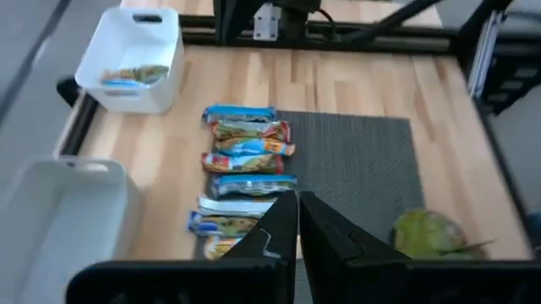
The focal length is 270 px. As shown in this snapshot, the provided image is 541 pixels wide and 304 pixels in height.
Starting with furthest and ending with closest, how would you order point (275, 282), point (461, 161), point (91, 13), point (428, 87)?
point (91, 13) > point (428, 87) > point (461, 161) > point (275, 282)

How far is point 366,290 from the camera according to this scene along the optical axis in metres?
0.047

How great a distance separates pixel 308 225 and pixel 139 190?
0.399 meters

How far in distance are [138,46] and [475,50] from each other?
69.0 centimetres

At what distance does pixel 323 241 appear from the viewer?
0.231ft

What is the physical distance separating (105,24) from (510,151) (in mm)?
884

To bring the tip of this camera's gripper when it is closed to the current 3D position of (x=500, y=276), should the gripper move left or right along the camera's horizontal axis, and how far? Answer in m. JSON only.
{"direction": "right", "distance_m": 0.019}

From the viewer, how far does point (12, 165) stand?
1.357m

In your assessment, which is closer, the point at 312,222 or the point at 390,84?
the point at 312,222

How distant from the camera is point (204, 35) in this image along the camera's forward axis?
57.7 cm

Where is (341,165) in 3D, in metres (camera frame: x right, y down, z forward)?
(0.117, 0.019, 0.464)

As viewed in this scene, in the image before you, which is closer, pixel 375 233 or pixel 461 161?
pixel 375 233

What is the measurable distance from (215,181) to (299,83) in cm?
25.9

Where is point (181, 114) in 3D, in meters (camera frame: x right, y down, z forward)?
(-0.168, -0.074, 0.503)

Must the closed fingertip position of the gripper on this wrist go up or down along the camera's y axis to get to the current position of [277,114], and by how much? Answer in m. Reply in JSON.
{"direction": "up", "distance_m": 0.093}

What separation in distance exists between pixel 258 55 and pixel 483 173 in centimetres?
47.4

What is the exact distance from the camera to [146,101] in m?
0.467

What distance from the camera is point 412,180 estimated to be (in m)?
0.455

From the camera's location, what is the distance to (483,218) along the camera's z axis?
16.90 inches

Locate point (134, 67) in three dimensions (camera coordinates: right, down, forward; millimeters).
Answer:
(-265, -166, 522)

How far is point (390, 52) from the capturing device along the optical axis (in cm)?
58.7

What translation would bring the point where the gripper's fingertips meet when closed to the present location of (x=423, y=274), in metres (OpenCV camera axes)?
(0.009, -0.004, -0.075)

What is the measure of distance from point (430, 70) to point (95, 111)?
0.669m

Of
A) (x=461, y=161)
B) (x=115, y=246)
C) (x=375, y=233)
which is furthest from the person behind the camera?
(x=461, y=161)

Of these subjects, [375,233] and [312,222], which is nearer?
[312,222]

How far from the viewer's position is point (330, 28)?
58.7cm

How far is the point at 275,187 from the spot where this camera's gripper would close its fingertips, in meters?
0.311
